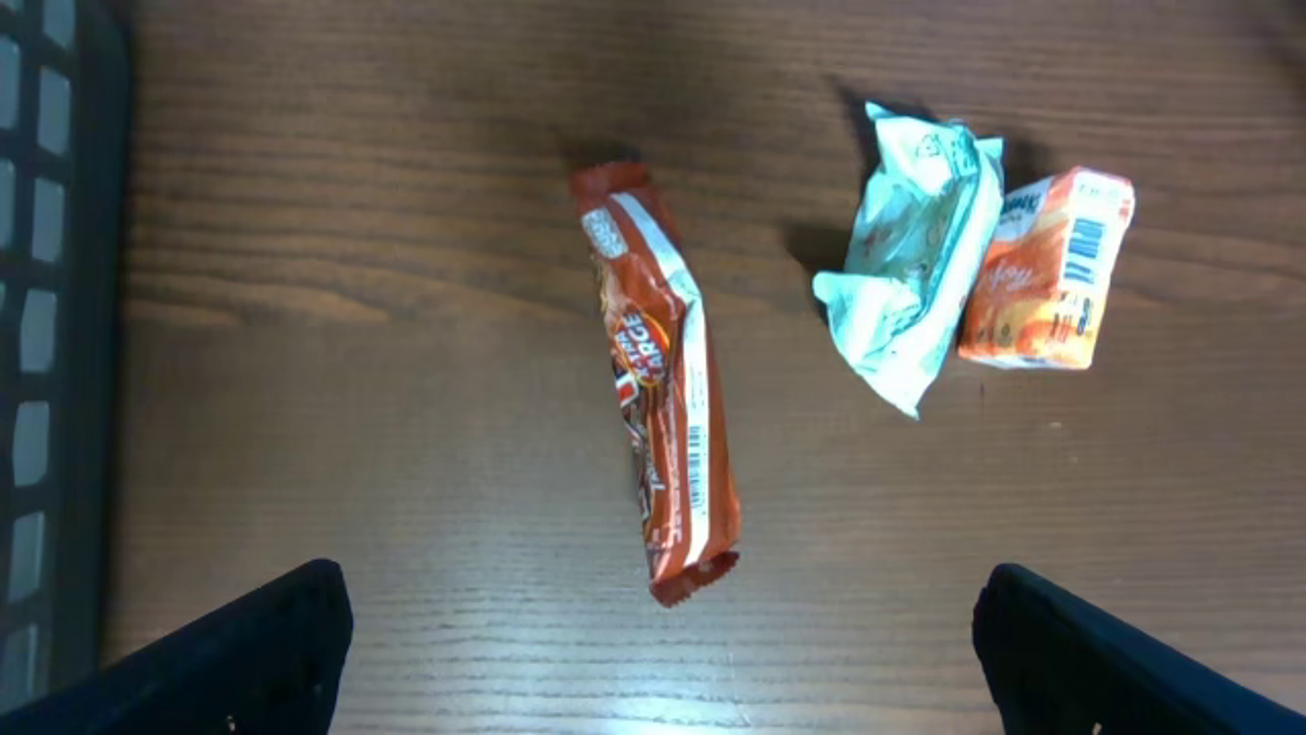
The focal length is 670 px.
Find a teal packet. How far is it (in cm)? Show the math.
Pixel: (931, 201)
Edges: (866, 379), (944, 123)
Apparent size = sqrt((944 - 866)**2 + (379 - 123)**2) = 268 px
True size ~ 10.3 cm
Distance from the camera = focal length * true size / apparent size = 670 * 10.3 / 268 = 25.8 cm
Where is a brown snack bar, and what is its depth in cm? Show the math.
Pixel: (656, 319)
Edges: (620, 161), (704, 584)
Apparent size = sqrt((704 - 620)**2 + (584 - 161)**2) = 431 px
True size ~ 16.7 cm
Distance from the camera = focal length * true size / apparent size = 670 * 16.7 / 431 = 26.0 cm
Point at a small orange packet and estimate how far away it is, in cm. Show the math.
Pixel: (1031, 325)
Edges: (1019, 366), (1076, 168)
Apparent size = sqrt((1076 - 1019)**2 + (366 - 168)**2) = 206 px
True size ~ 7.7 cm
Distance from the camera = focal length * true size / apparent size = 670 * 7.7 / 206 = 25.0 cm
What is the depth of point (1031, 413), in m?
0.297
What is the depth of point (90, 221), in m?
0.238
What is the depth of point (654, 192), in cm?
27.6
